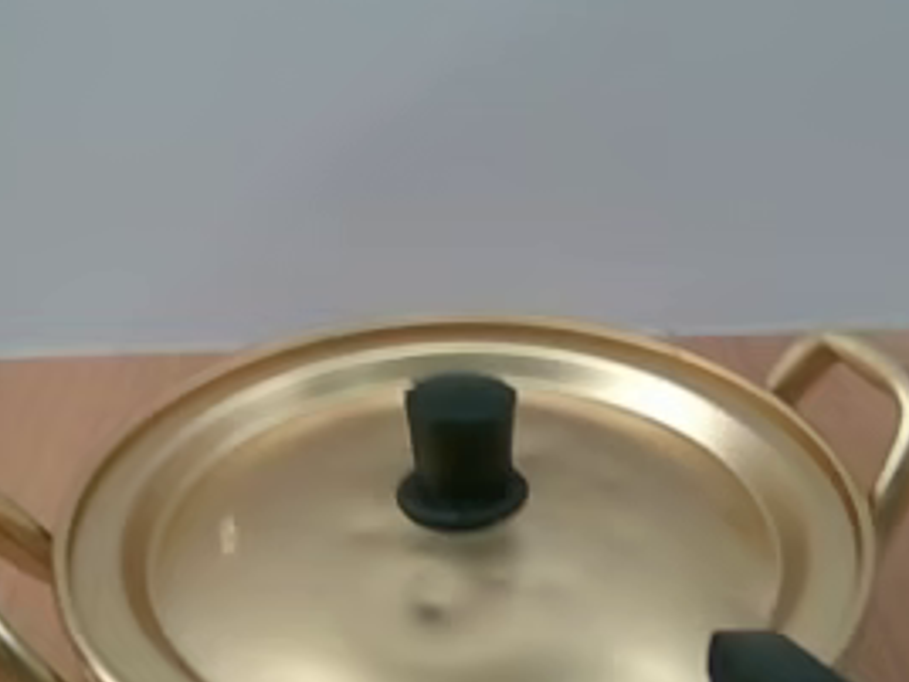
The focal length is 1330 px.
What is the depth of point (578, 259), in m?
0.493
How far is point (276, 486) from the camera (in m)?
0.289
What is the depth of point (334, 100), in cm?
45.8
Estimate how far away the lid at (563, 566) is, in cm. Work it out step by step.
Actual span ≈ 15.9 cm
Edges: (66, 566), (866, 566)
Span in pixels = 866 − 66 = 800 px
Distance = focal length × actual span ÷ span in pixels = 1330 × 15.9 ÷ 800 = 26.4 cm
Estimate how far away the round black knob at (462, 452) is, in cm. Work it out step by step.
Actual span ≈ 3.1 cm
Edges: (462, 374), (462, 527)
Span in pixels = 527 − 374 = 153 px
Distance = focal length × actual span ÷ span in pixels = 1330 × 3.1 ÷ 153 = 26.9 cm
